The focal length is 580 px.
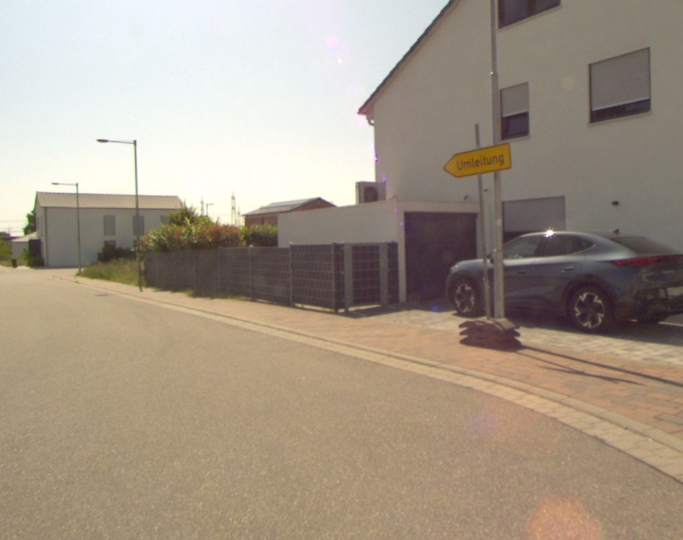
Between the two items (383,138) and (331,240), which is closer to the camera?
(331,240)

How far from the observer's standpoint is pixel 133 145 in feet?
88.6

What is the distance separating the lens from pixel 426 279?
13521mm

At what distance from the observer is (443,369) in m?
7.23

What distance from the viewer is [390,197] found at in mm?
18324

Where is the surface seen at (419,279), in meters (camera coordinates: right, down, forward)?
(1.95, 0.22, 13.84)

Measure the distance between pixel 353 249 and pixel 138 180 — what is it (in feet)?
57.7

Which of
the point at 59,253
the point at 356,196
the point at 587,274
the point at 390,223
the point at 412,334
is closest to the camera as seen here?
the point at 587,274

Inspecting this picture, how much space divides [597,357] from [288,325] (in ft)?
20.8

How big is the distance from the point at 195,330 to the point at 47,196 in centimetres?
5952

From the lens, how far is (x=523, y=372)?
22.0 ft

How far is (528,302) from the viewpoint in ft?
30.7

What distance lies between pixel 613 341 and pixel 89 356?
27.2 ft

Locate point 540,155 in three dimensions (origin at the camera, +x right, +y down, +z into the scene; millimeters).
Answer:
(4796, -2712, 13241)

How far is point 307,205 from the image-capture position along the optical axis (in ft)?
260

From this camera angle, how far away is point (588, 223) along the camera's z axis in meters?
12.3

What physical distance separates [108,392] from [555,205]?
32.9 feet

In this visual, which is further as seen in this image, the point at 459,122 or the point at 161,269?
the point at 161,269

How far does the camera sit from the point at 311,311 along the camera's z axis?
1342cm

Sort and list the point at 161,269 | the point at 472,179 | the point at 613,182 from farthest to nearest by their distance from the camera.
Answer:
the point at 161,269
the point at 613,182
the point at 472,179

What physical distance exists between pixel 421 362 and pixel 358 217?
740 cm

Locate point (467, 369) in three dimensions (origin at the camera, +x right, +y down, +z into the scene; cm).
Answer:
(160, 123, 710)

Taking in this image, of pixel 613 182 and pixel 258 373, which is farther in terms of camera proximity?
pixel 613 182
